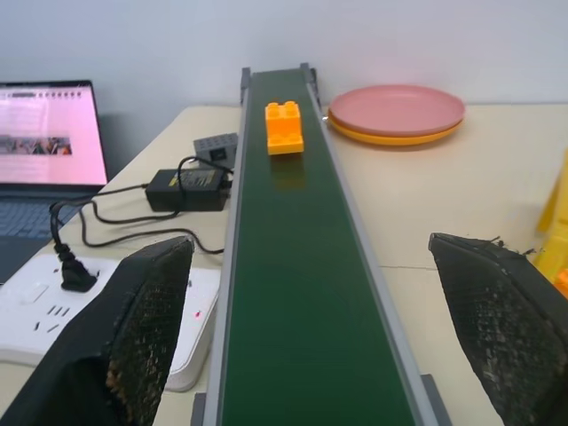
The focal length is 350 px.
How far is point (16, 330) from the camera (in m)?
0.268
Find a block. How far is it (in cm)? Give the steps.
Location: (284, 128)
Opposite edges: (265, 130), (302, 126)
Span in pixels = sqrt((302 - 265)^2 + (130 - 126)^2) = 37 px
Actual span ≈ 3.7 cm
Distance from the camera = focal length * actual span / span in pixels = 350 * 3.7 / 37 = 35.0 cm
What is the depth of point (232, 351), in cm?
17.9
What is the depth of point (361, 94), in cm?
61.6
